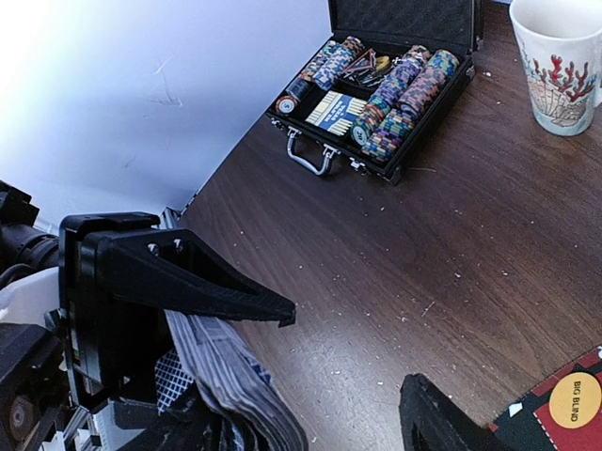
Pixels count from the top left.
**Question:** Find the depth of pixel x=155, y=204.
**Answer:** Pixel x=155, y=204 appears at a camera distance of 68.9 centimeters.

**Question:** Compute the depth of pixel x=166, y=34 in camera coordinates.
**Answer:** From where the picture was taken, pixel x=166, y=34 is about 48.7 centimeters away.

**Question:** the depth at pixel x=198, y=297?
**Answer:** Looking through the camera, pixel x=198, y=297 is about 11.1 centimeters away.

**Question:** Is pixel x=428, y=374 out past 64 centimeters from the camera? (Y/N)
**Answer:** N

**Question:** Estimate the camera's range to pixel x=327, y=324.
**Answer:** Along the camera's viewing axis, pixel x=327, y=324 is 35.0 centimeters out.

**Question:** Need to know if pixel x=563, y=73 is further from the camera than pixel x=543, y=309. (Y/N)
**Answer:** N

